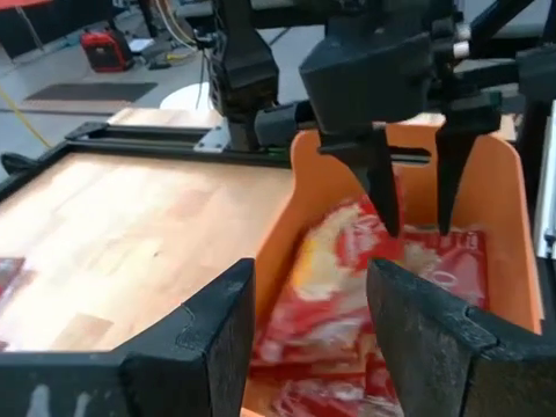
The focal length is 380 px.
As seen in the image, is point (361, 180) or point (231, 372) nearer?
point (231, 372)

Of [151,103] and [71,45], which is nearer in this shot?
[151,103]

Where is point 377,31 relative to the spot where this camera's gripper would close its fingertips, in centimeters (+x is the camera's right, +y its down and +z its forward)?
(3.3, -9.7, 5.3)

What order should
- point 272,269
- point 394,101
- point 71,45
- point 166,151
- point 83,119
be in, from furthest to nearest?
point 71,45 → point 83,119 → point 166,151 → point 272,269 → point 394,101

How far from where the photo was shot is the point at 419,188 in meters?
0.357

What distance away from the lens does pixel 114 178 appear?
58.9 centimetres

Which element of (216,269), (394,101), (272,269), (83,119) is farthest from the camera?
(83,119)

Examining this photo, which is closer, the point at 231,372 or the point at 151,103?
the point at 231,372

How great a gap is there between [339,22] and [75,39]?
603.7 centimetres

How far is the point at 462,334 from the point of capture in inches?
2.47

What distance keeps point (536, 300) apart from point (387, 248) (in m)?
0.122

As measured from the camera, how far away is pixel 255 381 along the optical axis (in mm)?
267

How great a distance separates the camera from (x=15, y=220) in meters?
0.540

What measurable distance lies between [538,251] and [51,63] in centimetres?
571.0

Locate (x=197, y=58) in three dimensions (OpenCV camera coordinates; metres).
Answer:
(-0.854, -1.588, 3.973)

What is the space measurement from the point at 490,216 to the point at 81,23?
231.27 inches

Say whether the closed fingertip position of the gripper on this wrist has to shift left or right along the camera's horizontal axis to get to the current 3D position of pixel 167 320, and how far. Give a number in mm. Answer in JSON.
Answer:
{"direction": "left", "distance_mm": 30}

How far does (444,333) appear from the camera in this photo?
0.065 meters

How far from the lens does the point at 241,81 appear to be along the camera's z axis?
47.4cm

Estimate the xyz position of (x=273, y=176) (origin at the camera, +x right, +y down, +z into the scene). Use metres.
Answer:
(-0.006, -0.044, 0.526)

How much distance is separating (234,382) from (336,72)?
4.88 inches

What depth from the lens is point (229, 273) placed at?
93 millimetres

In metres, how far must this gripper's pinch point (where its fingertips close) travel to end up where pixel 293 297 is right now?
0.184

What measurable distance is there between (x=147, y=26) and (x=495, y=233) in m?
4.962

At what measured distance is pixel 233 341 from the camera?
0.077 metres

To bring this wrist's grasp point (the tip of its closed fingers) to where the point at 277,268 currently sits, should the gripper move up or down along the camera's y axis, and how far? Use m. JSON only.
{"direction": "down", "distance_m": 0.032}

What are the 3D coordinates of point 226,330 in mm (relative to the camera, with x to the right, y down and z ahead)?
(-10, 23, 71)
